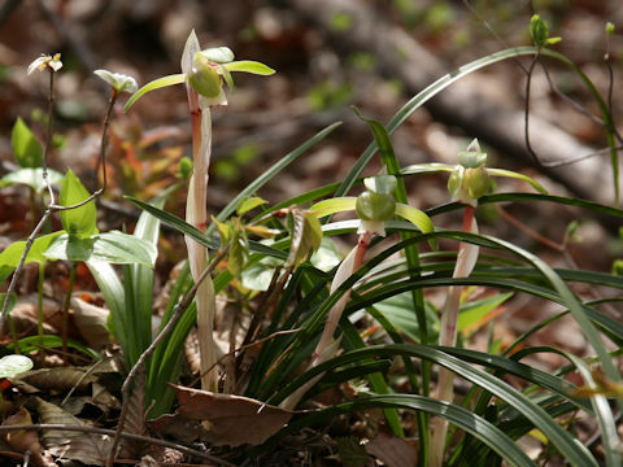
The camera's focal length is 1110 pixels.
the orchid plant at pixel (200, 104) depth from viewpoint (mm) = 533
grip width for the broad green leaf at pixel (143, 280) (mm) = 16
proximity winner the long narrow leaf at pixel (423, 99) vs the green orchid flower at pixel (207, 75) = green orchid flower
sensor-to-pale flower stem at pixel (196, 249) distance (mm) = 562
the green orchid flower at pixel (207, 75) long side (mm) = 67
